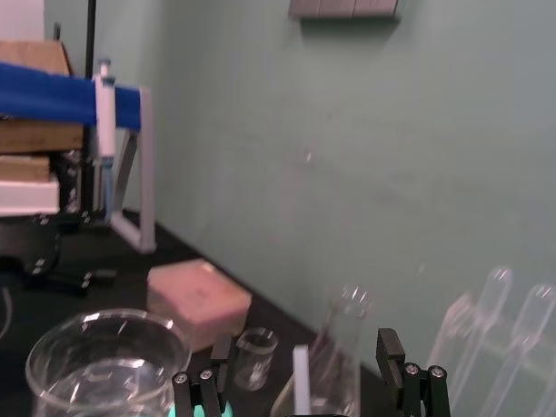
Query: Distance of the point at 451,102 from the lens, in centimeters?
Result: Around 61.2 centimeters.
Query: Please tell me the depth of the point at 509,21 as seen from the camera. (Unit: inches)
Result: Around 21.5 inches.
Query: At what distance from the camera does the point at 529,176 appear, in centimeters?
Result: Around 53.7 centimeters.
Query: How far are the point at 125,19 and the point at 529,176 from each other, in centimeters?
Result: Around 153.0 centimeters.
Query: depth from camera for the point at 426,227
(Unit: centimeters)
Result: Around 65.2 centimeters.
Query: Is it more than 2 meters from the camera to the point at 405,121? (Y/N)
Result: N.
